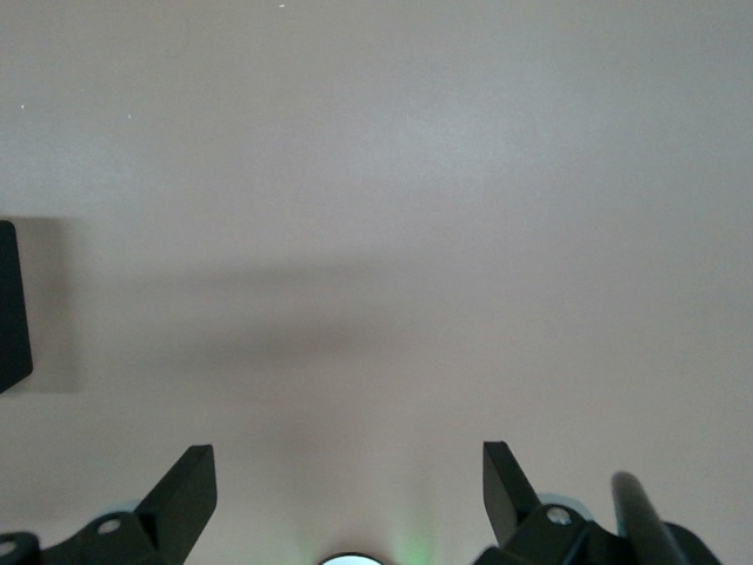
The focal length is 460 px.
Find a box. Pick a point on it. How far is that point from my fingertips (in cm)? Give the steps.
Where the fingertips would meet: pixel (349, 450), depth ≈ 16.4 cm
Box: pixel (10, 306), depth ≈ 59.9 cm
Forward = object depth - fingertip depth = 59.9 - 16.4 = 43.5 cm
Right of the fingertips ≈ -48.0 cm
Down from the fingertips ≈ -3.0 cm
Total distance = √(forward² + right² + down²) = √(43.5² + (-48.0)² + (-3.0)²) = 64.8 cm
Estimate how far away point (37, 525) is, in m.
0.702
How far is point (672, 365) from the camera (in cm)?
63.9
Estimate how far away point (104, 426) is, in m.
0.670
